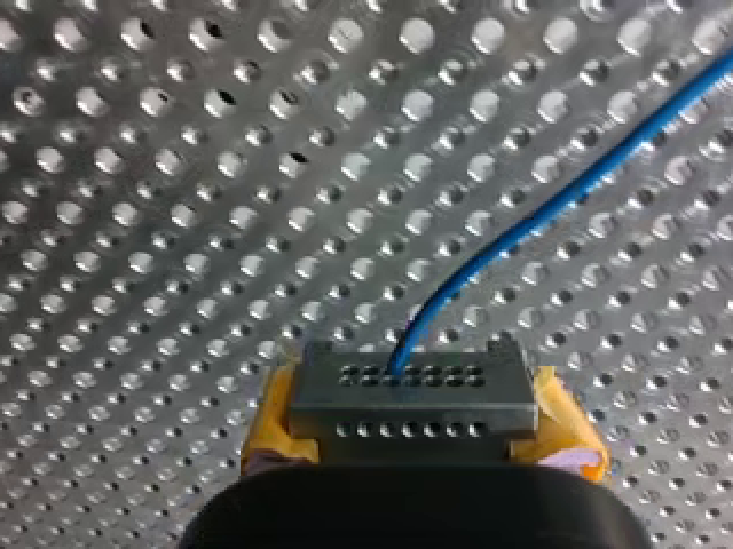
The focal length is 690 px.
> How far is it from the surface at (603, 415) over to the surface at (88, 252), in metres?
About 0.208 metres, straight-line.
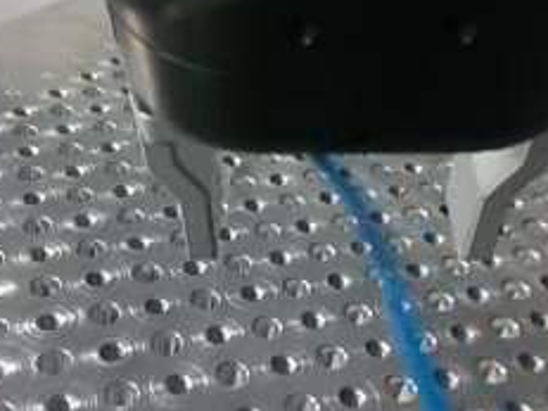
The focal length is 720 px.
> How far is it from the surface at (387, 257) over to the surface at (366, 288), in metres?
About 0.018 metres, straight-line.
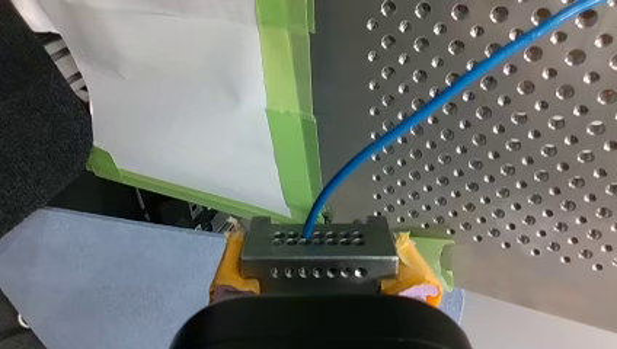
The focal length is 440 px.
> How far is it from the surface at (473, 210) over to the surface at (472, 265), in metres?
About 0.061 metres, straight-line.
